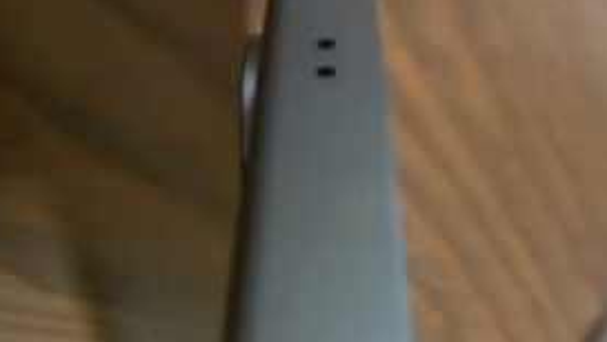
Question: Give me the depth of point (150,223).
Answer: approx. 11.0 cm

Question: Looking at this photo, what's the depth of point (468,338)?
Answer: approx. 25.6 cm

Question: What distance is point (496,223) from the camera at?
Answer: approx. 22.2 cm

